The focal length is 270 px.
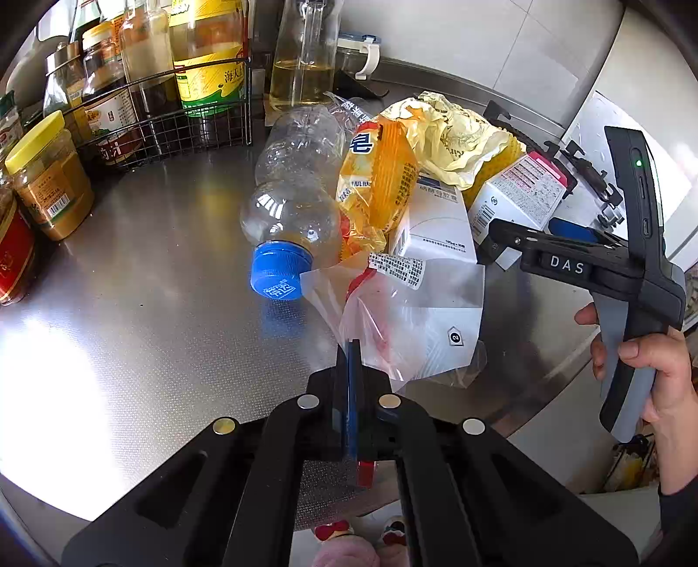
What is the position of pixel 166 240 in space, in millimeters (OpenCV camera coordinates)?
(-134, -29, 163)

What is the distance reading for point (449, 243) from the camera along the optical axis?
0.146 metres

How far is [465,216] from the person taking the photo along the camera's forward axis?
0.536 feet

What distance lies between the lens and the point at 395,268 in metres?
0.126

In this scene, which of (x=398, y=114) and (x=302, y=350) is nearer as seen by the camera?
(x=302, y=350)

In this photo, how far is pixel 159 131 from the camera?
185mm

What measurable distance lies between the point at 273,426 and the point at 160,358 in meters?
0.107

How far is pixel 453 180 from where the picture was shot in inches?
6.82

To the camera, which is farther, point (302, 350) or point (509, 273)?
point (509, 273)

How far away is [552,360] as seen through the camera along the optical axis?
0.171 m

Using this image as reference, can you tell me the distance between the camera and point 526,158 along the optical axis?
20.7 cm

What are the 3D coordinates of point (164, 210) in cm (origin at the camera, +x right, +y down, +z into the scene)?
(-15.0, -5.7, 17.6)

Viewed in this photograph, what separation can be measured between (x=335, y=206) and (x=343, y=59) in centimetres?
35.1

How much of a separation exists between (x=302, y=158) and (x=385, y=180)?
0.060m

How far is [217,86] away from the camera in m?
0.171

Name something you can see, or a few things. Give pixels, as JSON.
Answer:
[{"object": "clear crinkled plastic bag", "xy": [410, 319]}]

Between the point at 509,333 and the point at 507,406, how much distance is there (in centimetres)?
5.7

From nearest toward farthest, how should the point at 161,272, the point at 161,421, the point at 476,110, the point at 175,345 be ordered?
the point at 161,421, the point at 175,345, the point at 161,272, the point at 476,110
